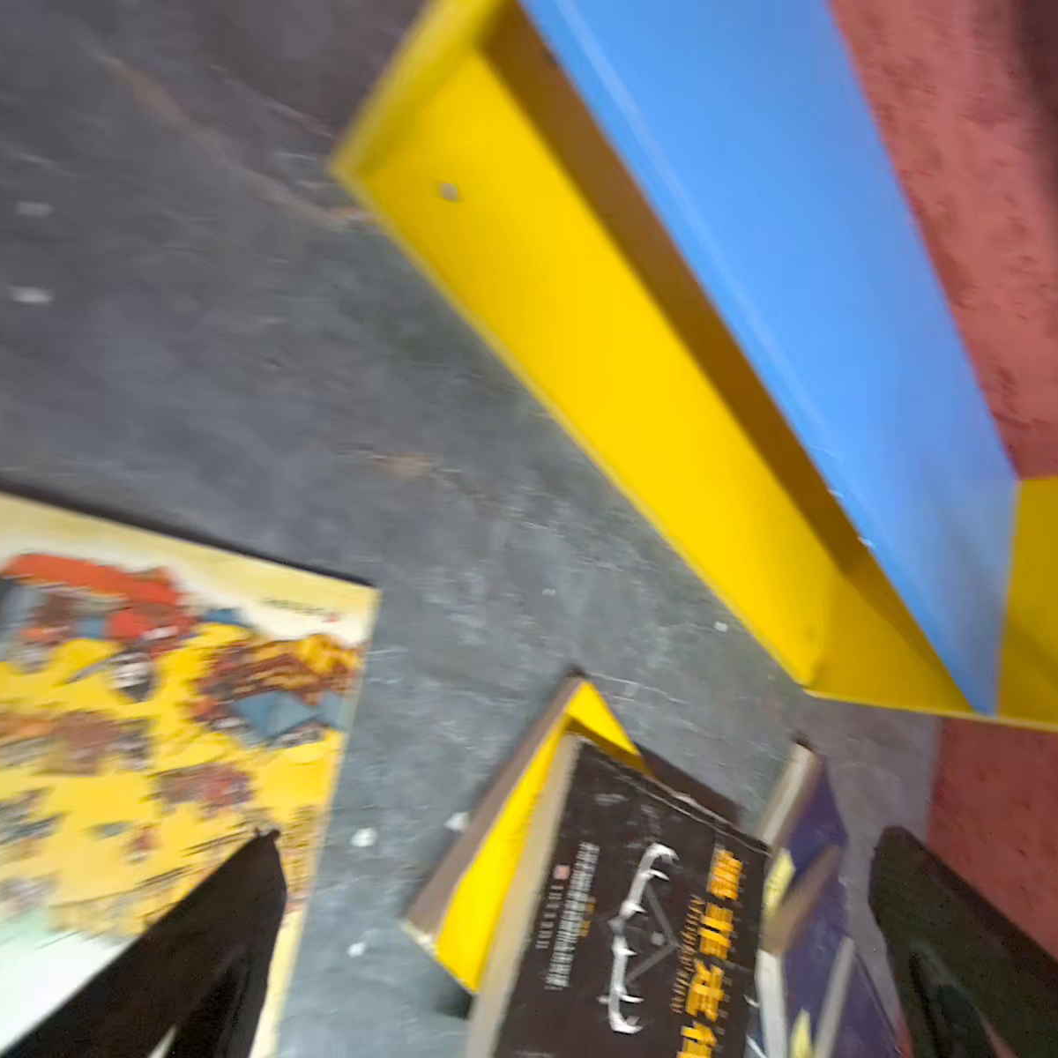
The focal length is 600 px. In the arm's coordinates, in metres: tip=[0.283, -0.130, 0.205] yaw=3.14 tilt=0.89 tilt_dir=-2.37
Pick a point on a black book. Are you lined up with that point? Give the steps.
Black book: at (628, 931)
Spot straight below the gripper: (248, 704)
Offset right in the image ≈ 0.187 m
Offset up in the image ≈ -0.131 m
Image right, in the arm's axes = (cos(yaw), sin(yaw)) = (cos(3.14), sin(3.14)) = (-1.000, 0.002)
Image up, in the arm's axes = (-sin(yaw), cos(yaw)) = (-0.002, -1.000)
Move = offset right × image right + offset up × image up = 0.187 × (-1.000, 0.002) + (-0.131) × (-0.002, -1.000) = (-0.187, 0.131) m
New position = tip + move = (0.283, -0.130) + (-0.187, 0.131) = (0.096, 0.001) m
Distance to move = √((-0.187)² + 0.131²) = 0.228 m
Lined up (within 0.02 m)? 0.228 ≥ 0.02, so no
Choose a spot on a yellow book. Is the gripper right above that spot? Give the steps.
Yellow book: at (452, 912)
Spot straight below the gripper: (248, 704)
Offset right in the image ≈ 0.082 m
Offset up in the image ≈ -0.093 m
Image right, in the arm's axes = (cos(yaw), sin(yaw)) = (cos(3.14), sin(3.14)) = (-1.000, 0.002)
Image up, in the arm's axes = (-sin(yaw), cos(yaw)) = (-0.002, -1.000)
Move = offset right × image right + offset up × image up = 0.082 × (-1.000, 0.002) + (-0.093) × (-0.002, -1.000) = (-0.082, 0.093) m
New position = tip + move = (0.283, -0.130) + (-0.082, 0.093) = (0.201, -0.037) m
Distance to move = √((-0.082)² + 0.093²) = 0.124 m
Lined up (within 0.02 m)? 0.124 ≥ 0.02, so no
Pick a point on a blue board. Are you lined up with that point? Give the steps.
Blue board: at (717, 85)
Spot straight below the gripper: (248, 704)
Offset right in the image ≈ 0.125 m
Offset up in the image ≈ 0.232 m
Image right, in the arm's axes = (cos(yaw), sin(yaw)) = (cos(3.14), sin(3.14)) = (-1.000, 0.002)
Image up, in the arm's axes = (-sin(yaw), cos(yaw)) = (-0.002, -1.000)
Move = offset right × image right + offset up × image up = 0.125 × (-1.000, 0.002) + 0.232 × (-0.002, -1.000) = (-0.125, -0.232) m
New position = tip + move = (0.283, -0.130) + (-0.125, -0.232) = (0.158, -0.362) m
Distance to move = √((-0.125)² + (-0.232)²) = 0.264 m
Lined up (within 0.02 m)? 0.264 ≥ 0.02, so no
